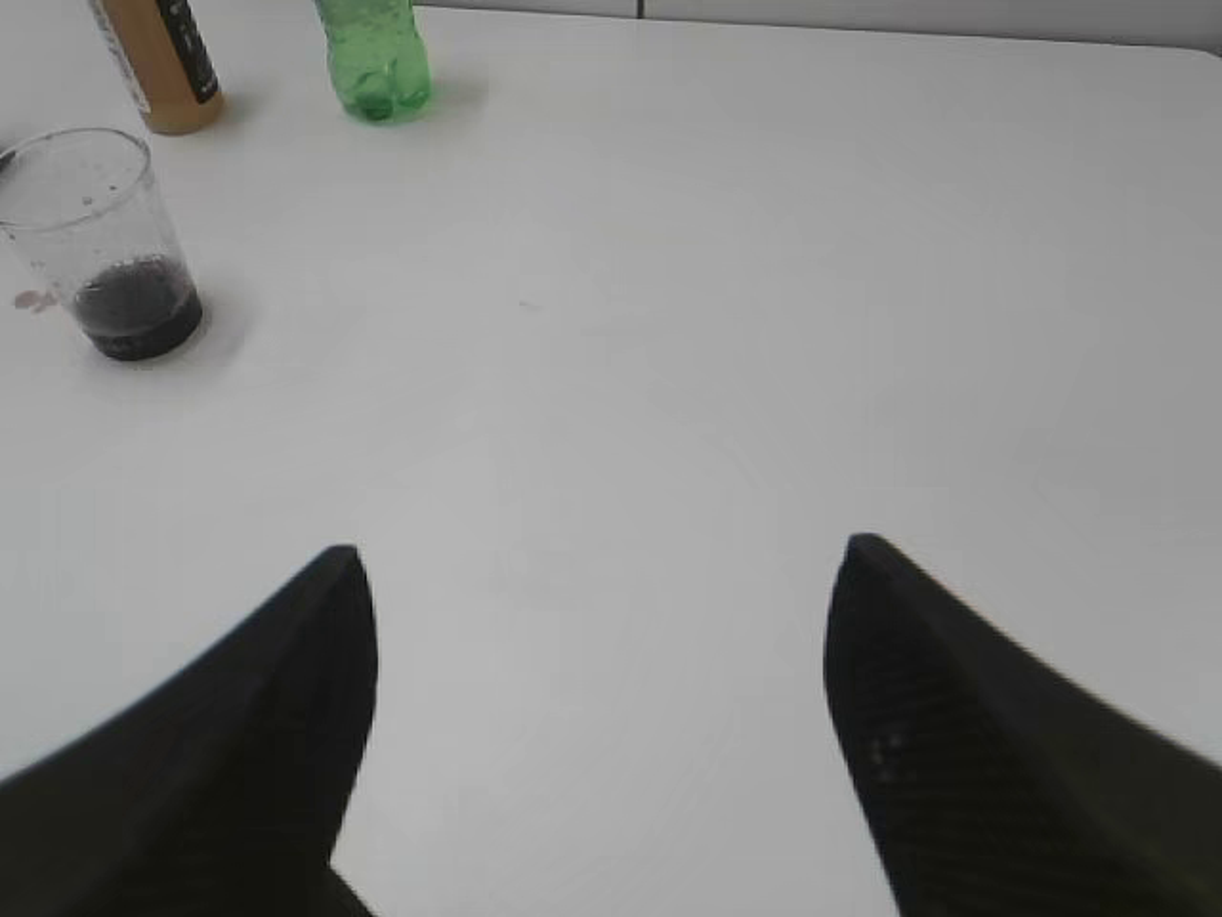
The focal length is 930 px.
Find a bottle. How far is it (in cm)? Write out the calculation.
Pixel: (155, 42)
Edge pixels: (122, 74), (202, 42)
Apparent size = sqrt((202 - 122)^2 + (74 - 42)^2) = 86 px
Physical size: about 4.9 cm
Distance from the camera = focal length * physical size / apparent size = 930 * 4.9 / 86 = 53.0 cm
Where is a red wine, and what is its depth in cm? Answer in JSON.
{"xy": [138, 310], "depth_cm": 42.6}
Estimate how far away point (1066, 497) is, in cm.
39.7
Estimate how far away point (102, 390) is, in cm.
44.5
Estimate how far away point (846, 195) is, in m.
0.525
